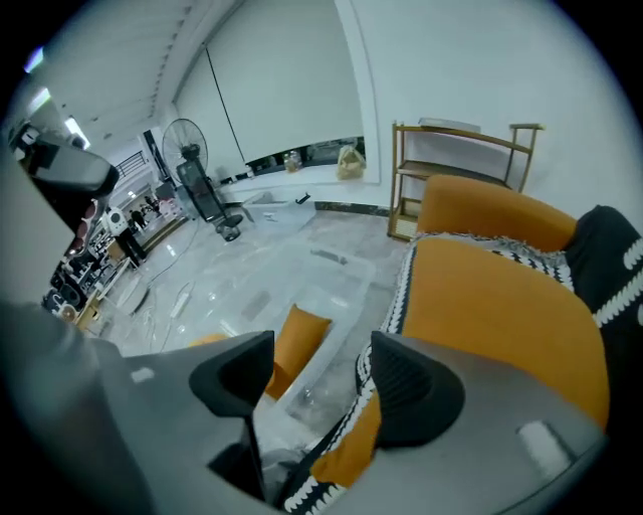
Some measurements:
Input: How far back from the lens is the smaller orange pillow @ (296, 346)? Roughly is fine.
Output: Around 49 centimetres.
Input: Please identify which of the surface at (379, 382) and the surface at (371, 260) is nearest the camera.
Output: The surface at (379, 382) is closest.
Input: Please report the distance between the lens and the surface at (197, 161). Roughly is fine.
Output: Its depth is about 136 centimetres.
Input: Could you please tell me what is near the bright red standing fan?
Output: The standing fan is actually black, not bright red, and there is a clear plastic bin near it.
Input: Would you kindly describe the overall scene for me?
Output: This is a bright indoor room with white walls and a shiny pale floor, seen past a gripper's two dark fingertips. Orange cushions and black and white patterned fabric are on the right, with a shelf rack against the wall behind them. A black standing fan is near a window with a lowered blind, and the far left side of the room is cluttered with equipment.
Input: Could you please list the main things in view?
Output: Pillows, patterned fabric, shelf rack, fan, clear bin, window blind, gripper
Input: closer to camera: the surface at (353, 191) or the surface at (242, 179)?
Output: I'd say the surface at (353, 191).
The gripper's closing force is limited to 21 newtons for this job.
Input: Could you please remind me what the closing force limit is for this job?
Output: The closing force limit is 21 newtons.
